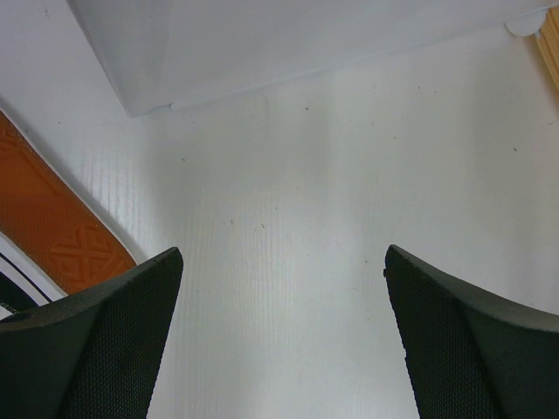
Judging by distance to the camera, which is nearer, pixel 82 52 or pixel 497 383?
pixel 497 383

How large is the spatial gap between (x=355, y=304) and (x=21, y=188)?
297mm

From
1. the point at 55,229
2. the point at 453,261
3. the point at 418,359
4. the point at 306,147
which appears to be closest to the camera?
the point at 418,359

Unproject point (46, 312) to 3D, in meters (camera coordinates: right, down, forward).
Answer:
(-0.056, 0.024, 0.080)

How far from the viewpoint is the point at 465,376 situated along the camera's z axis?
82mm

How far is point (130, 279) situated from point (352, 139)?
26.2 centimetres

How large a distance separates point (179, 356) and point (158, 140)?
18.6cm

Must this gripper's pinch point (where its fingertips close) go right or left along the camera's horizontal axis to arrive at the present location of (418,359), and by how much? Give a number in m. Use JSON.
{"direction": "right", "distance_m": 0.046}

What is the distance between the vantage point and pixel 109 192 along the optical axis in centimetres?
26.1

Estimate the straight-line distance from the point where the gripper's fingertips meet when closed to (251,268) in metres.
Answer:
0.165

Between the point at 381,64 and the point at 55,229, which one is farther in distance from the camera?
the point at 381,64

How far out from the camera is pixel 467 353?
81mm

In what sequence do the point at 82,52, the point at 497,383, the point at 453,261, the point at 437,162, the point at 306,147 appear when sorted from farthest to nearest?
the point at 453,261 > the point at 437,162 > the point at 306,147 > the point at 82,52 > the point at 497,383

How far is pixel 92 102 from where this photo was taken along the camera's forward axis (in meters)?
0.248

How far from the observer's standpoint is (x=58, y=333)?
2.72 inches

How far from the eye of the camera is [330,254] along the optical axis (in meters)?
0.334

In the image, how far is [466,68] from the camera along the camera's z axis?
1.175 feet

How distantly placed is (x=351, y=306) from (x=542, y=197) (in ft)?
0.958

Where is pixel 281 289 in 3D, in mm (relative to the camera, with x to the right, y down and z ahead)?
(-2, 73, 321)

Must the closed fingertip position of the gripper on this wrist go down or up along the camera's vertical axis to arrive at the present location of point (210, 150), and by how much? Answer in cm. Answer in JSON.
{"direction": "up", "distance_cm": 6.8}

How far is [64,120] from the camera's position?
0.244m

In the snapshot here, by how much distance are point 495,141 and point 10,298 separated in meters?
0.470

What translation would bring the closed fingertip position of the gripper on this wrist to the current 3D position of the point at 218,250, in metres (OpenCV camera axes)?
(-0.055, 0.016, 0.147)

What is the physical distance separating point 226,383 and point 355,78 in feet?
1.012

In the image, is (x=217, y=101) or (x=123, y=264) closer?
(x=123, y=264)

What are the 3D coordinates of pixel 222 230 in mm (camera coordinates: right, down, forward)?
(-53, 17, 294)

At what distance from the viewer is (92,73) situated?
0.807ft
